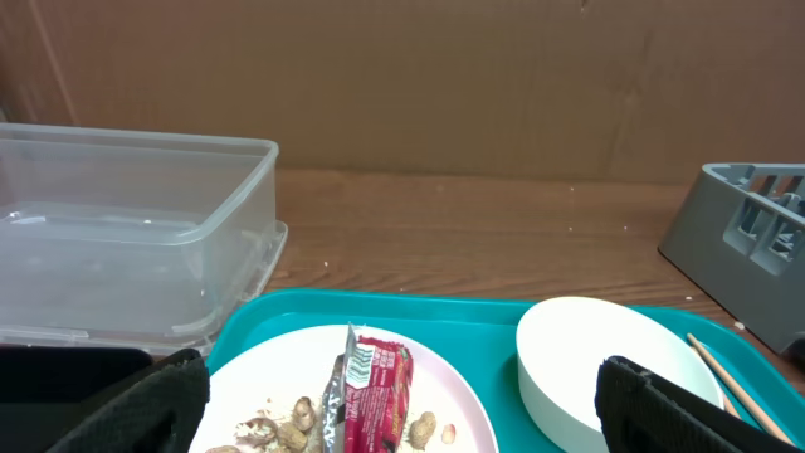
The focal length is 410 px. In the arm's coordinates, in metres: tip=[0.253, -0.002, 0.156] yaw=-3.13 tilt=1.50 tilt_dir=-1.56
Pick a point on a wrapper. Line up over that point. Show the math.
Wrapper: at (374, 390)
Going straight down, the gripper lands: below the picture
Gap right in the picture ≈ -0.008 m
Gap up in the picture ≈ 0.086 m
Picture right, in the arm's axes = (cos(yaw), sin(yaw)) = (cos(-3.13), sin(-3.13)) = (-1.000, -0.012)
Picture up, in the arm's axes = (-sin(yaw), cos(yaw)) = (0.012, -1.000)
Move = gap right · picture right + gap up · picture up = -0.008 · (-1.000, -0.012) + 0.086 · (0.012, -1.000) = (0.009, -0.086) m
New position = tip + move = (0.253, -0.002) + (0.009, -0.086) = (0.262, -0.088) m
Length of the move = √(0.009² + (-0.086)²) = 0.086 m
Lined up before the move (within 0.02 m)? 0.086 ≥ 0.02, so no
